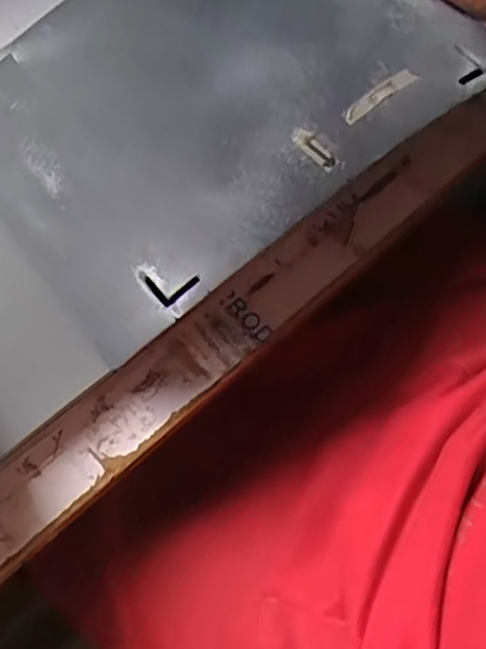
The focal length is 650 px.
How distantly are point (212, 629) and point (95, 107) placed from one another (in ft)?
1.128

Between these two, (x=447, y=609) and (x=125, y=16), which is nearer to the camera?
(x=447, y=609)

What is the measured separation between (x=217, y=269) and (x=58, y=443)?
0.154 m

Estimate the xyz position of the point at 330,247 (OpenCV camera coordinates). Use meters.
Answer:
(0.062, -0.055, 0.465)

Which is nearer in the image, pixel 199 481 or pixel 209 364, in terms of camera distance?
pixel 209 364

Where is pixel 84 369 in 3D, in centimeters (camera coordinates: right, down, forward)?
(-9.5, 2.7, 38.4)

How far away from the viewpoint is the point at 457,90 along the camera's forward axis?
412 mm

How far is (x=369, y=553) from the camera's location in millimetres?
396

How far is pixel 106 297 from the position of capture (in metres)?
0.388

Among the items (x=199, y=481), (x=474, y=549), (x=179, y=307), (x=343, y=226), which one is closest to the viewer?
(x=474, y=549)

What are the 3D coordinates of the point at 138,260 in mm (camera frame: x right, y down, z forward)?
(-64, -39, 385)

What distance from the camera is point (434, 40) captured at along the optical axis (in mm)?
424

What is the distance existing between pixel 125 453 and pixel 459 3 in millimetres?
377

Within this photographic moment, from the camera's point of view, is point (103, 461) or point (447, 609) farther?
point (103, 461)

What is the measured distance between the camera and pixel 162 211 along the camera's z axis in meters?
0.387

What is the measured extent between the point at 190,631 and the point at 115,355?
19.2cm

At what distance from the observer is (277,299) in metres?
0.451

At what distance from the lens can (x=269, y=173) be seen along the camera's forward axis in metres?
0.387

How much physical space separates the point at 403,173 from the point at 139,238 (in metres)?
0.222

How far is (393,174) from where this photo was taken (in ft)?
1.623

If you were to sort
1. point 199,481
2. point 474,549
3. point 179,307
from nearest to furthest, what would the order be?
point 474,549, point 179,307, point 199,481

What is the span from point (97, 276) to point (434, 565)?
0.249 metres

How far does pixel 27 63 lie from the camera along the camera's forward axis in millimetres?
418
